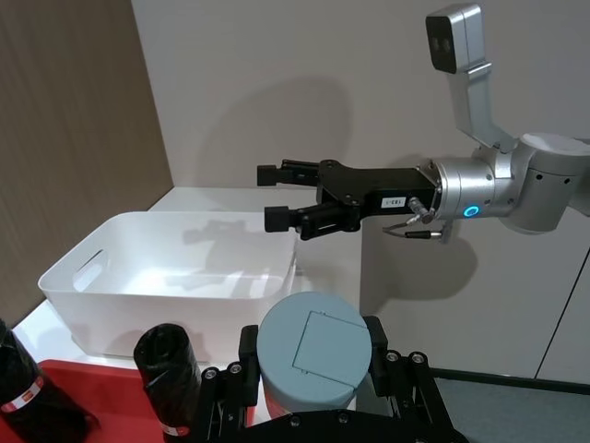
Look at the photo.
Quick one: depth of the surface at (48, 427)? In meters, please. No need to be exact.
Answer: 0.33
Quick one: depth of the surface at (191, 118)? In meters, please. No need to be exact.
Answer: 0.84
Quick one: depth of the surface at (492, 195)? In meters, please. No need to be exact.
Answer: 0.31
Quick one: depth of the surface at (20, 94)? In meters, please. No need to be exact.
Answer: 0.52
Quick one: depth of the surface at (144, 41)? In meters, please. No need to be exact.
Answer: 0.77
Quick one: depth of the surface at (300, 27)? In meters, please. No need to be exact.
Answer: 0.71
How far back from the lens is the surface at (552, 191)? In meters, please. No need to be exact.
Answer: 0.31
